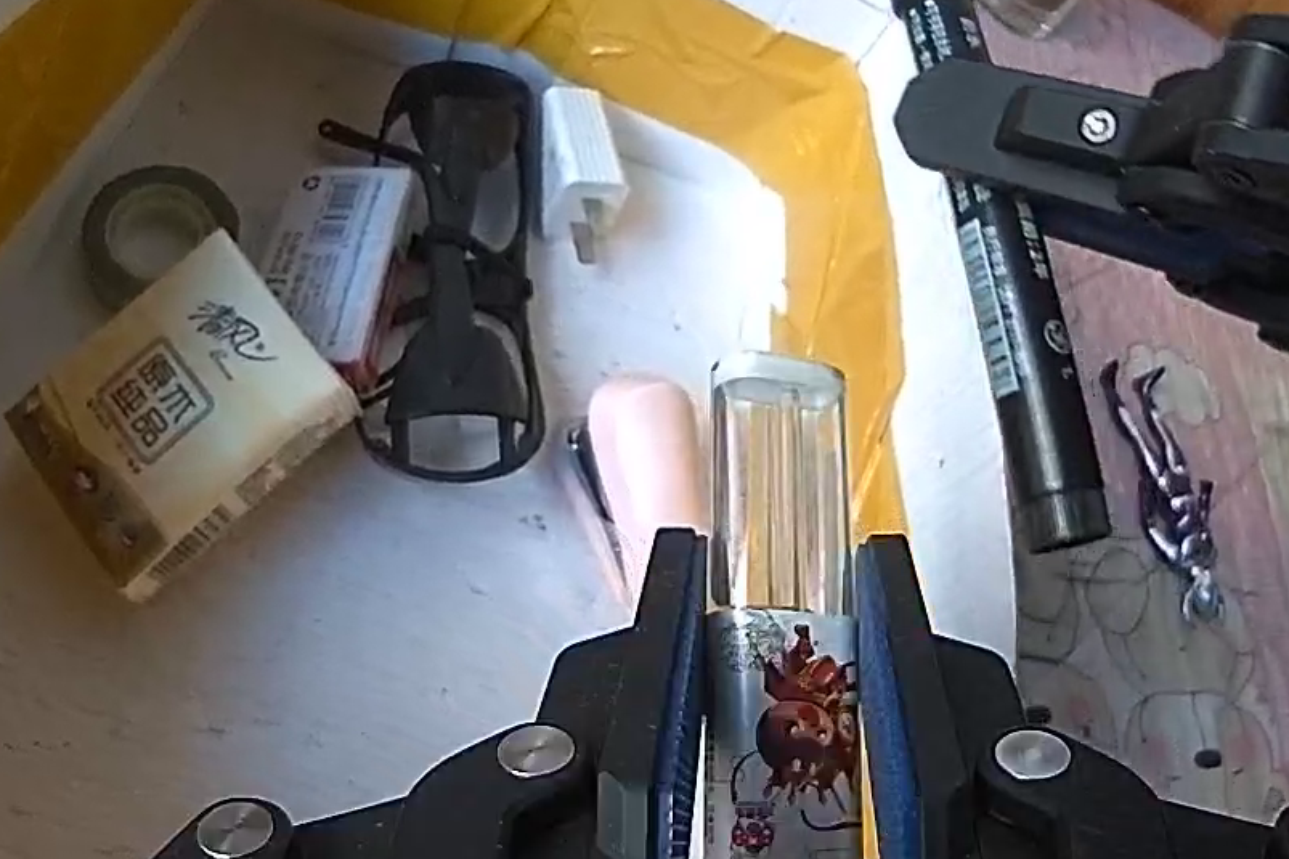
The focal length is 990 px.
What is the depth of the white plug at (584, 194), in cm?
32.8
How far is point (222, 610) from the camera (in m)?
0.20
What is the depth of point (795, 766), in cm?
10.3
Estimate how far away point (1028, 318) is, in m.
0.15
